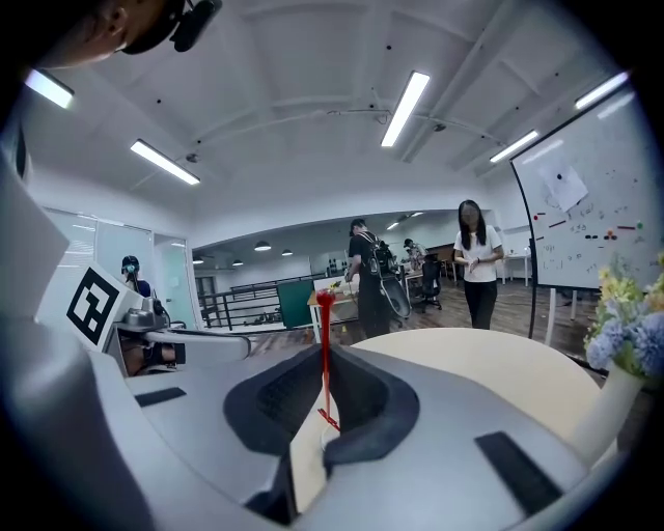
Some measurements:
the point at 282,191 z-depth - 2880 millimeters
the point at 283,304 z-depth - 2829 millimeters
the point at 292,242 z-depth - 4659 millimeters
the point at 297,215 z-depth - 2914 millimeters
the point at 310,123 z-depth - 2040 millimeters
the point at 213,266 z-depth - 4371 millimeters
